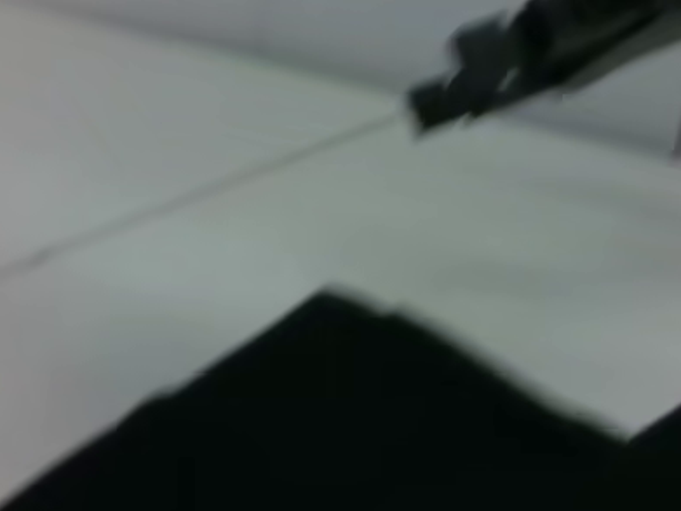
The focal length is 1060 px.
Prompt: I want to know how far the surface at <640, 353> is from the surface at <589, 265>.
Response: 105 mm

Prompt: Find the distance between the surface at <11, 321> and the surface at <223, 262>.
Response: 122 mm

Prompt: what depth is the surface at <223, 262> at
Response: 537 mm

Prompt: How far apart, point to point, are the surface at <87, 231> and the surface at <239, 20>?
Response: 476 mm

